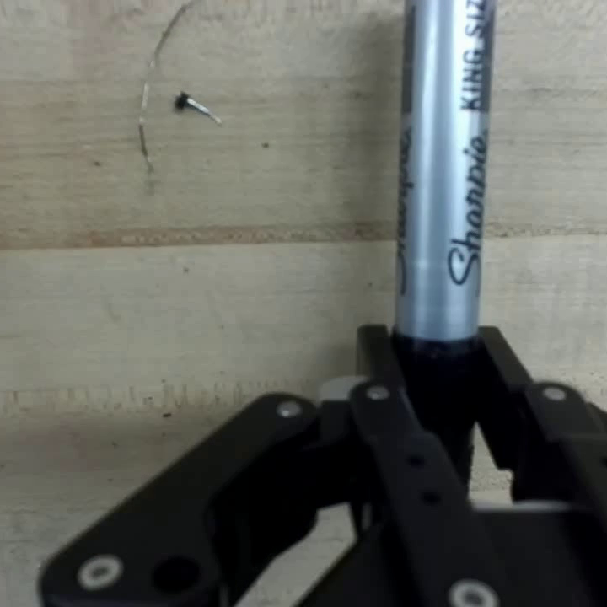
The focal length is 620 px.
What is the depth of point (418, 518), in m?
0.08
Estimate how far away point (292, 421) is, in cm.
11.6
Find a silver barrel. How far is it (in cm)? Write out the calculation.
Location: (443, 203)
Opposite edges: (401, 169), (485, 172)
Span in pixels = sqrt((485 - 401)**2 + (172 - 169)**2) = 84 px
True span ~ 2.0 cm
Depth = focal length * true span / span in pixels = 620 * 2.0 / 84 = 14.8 cm
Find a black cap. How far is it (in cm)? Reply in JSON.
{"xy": [438, 384], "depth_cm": 15.2}
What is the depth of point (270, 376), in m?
0.20
